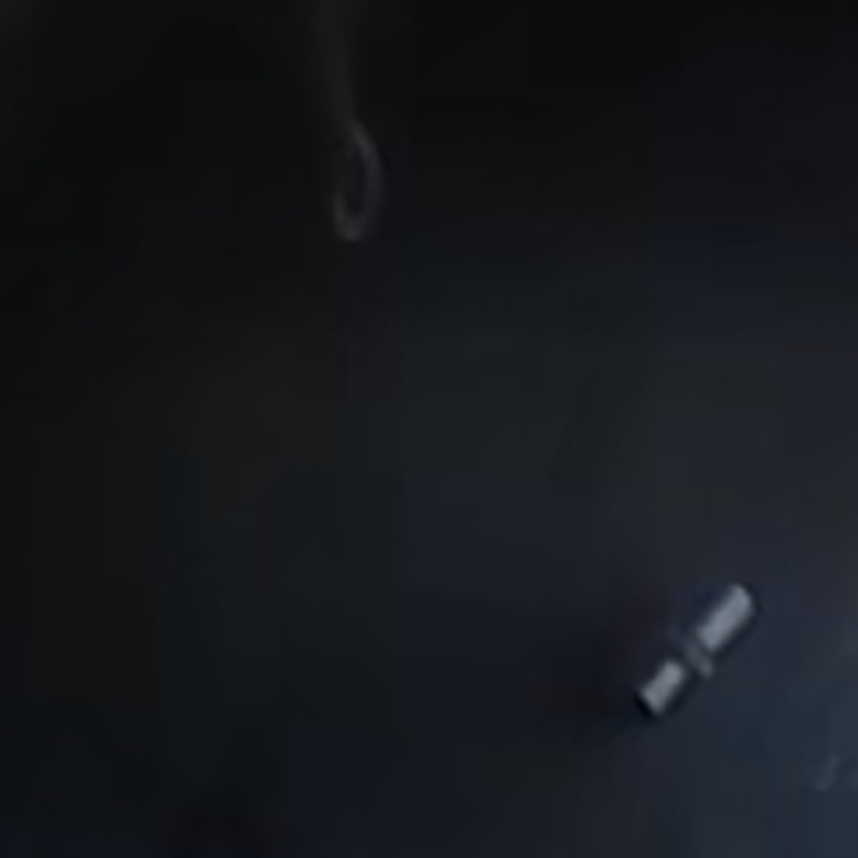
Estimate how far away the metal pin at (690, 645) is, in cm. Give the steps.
Endpoints: (751, 593), (642, 713)
True size ≈ 4.0 cm
Size in pixels = √((751 − 642)² + (713 − 593)²) = 162 px
Focal length ≈ 2400 px
Distance = focal length × true size ÷ size in pixels = 2400 × 4.0 ÷ 162 = 59.3 cm
